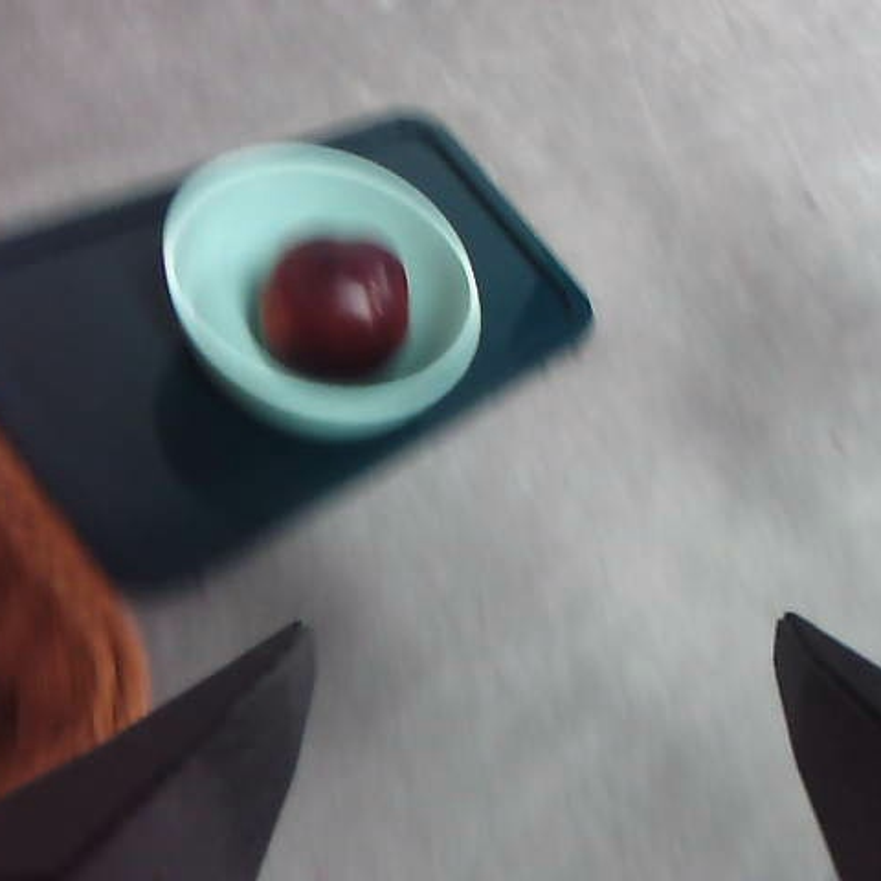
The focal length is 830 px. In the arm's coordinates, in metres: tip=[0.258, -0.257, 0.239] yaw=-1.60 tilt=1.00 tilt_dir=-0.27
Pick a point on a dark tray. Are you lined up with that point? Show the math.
Dark tray: pixel (160, 472)
Spot straight below the gripper: (340, 857)
Gap right in the picture ≈ -0.089 m
Gap up in the picture ≈ 0.128 m
Picture right, in the arm's axes = (cos(yaw), sin(yaw)) = (cos(-1.60), sin(-1.60)) = (-0.029, -1.000)
Picture up, in the arm's axes = (-sin(yaw), cos(yaw)) = (1.000, -0.029)
Move = gap right * picture right + gap up * picture up = -0.089 * (-0.029, -1.000) + 0.128 * (1.000, -0.029) = (0.131, 0.085) m
Goal = tip + move = (0.258, -0.257) + (0.131, 0.085) = (0.389, -0.172) m
Length of the move = sqrt(0.131^2 + 0.085^2) = 0.156 m
Lined up (within 0.02 m)? 0.156 >= 0.02, so no
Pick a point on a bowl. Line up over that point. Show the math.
Bowl: pixel (267, 197)
Spot straight below the gripper: (340, 857)
Gap right in the picture ≈ -0.073 m
Gap up in the picture ≈ 0.244 m
Picture right, in the arm's axes = (cos(yaw), sin(yaw)) = (cos(-1.60), sin(-1.60)) = (-0.029, -1.000)
Picture up, in the arm's axes = (-sin(yaw), cos(yaw)) = (1.000, -0.029)
Move = gap right * picture right + gap up * picture up = -0.073 * (-0.029, -1.000) + 0.244 * (1.000, -0.029) = (0.246, 0.066) m
Goal = tip + move = (0.258, -0.257) + (0.246, 0.066) = (0.504, -0.191) m
Length of the move = sqrt(0.246^2 + 0.066^2) = 0.255 m
Already lined up (within 0.02 m)? 0.255 >= 0.02, so no
